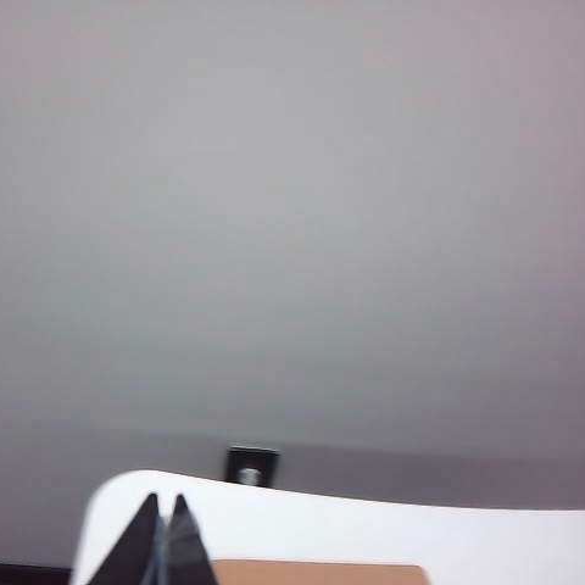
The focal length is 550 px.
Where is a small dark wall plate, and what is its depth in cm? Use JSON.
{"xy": [251, 466], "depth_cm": 96.7}
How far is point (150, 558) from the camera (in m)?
0.08
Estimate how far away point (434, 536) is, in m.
0.49
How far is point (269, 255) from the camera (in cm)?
78.8
